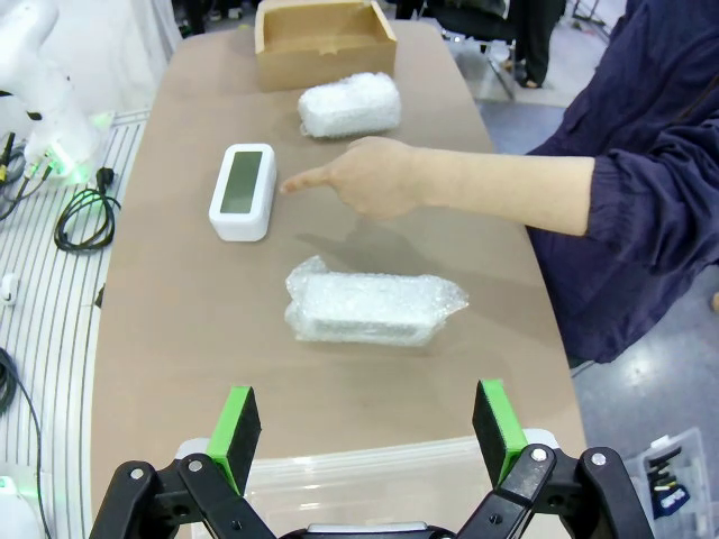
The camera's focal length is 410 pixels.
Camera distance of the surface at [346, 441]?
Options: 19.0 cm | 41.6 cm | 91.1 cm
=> 41.6 cm
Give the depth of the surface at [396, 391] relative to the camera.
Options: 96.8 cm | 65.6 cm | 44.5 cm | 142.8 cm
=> 44.5 cm
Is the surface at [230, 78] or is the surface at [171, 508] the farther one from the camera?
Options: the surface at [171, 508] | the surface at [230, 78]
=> the surface at [230, 78]
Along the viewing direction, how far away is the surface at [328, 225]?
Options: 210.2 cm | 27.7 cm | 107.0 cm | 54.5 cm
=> 54.5 cm
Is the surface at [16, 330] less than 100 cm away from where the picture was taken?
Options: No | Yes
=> Yes
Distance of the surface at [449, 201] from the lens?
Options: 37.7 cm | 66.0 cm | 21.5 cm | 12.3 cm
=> 37.7 cm
